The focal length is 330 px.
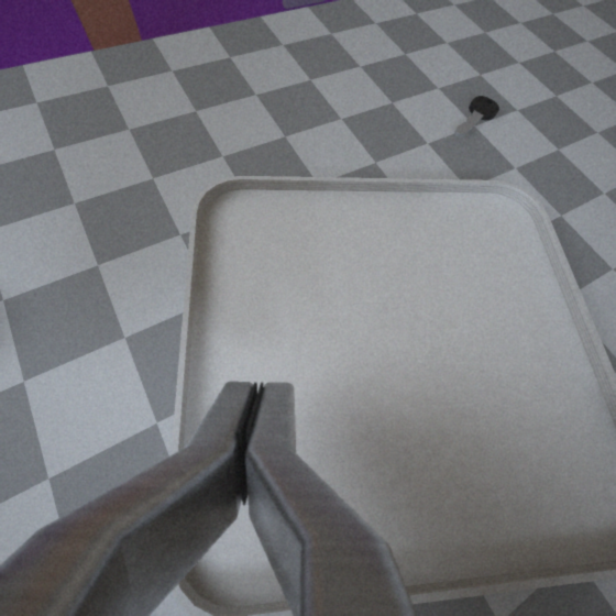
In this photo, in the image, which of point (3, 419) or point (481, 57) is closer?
point (3, 419)

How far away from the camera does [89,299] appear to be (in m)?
0.145

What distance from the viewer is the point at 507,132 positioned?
0.700 ft

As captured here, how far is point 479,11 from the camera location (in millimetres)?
268

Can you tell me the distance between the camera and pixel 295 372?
0.452ft

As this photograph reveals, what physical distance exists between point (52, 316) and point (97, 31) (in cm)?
156.9

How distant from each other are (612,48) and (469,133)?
0.588 ft

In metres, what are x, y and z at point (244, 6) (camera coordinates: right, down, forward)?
(-0.355, -1.693, 1.855)

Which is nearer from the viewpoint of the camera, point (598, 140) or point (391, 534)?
point (391, 534)

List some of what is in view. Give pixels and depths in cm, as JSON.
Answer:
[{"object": "key", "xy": [479, 112], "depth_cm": 21.4}, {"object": "tray", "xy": [407, 377], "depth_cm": 14.1}]

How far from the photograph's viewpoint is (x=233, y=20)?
179.4cm

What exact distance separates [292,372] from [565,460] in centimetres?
11.6

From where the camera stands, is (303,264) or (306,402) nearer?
(306,402)

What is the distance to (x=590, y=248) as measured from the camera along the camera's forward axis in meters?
0.182

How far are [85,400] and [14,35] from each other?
238.1 cm

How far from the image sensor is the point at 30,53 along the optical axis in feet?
5.084

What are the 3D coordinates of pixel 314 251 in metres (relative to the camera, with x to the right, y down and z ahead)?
(0.003, -0.028, 0.162)

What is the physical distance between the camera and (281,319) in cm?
14.6
